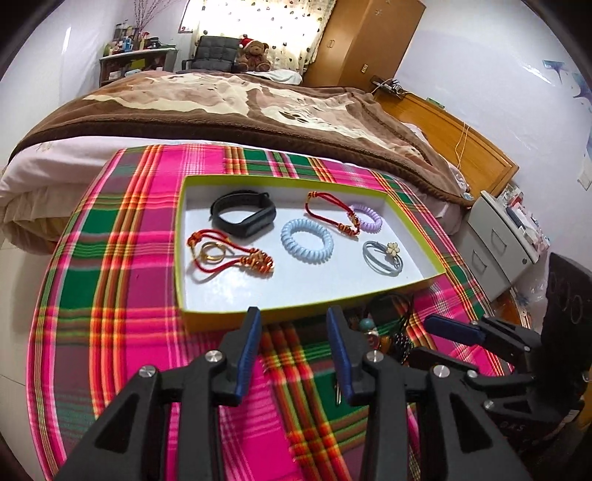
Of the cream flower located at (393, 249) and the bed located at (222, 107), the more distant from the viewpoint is the bed.
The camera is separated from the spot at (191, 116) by 39.4 centimetres.
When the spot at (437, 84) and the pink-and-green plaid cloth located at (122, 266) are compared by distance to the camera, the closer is the pink-and-green plaid cloth located at (122, 266).
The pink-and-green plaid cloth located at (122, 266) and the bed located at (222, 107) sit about 69.2 centimetres from each other.
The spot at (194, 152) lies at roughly 28.6 centimetres from the camera.
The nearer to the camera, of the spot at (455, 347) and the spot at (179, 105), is the spot at (455, 347).
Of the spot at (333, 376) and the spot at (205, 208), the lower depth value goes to the spot at (333, 376).
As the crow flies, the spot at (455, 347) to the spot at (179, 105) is 88.8 centimetres.
